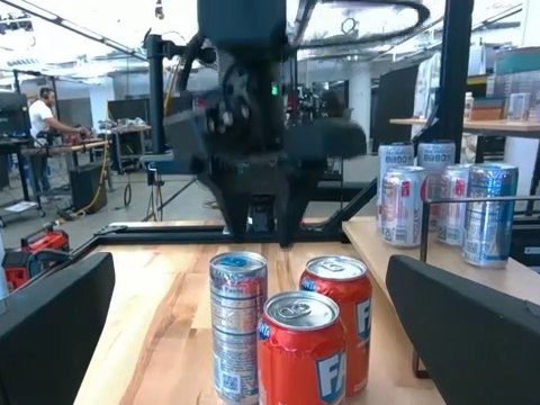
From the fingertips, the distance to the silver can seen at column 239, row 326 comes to 225 mm.
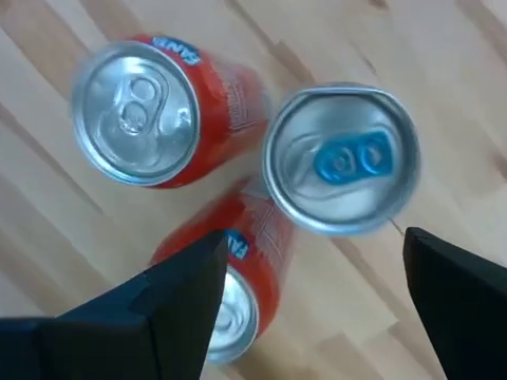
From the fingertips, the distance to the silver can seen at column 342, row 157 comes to 31 mm.
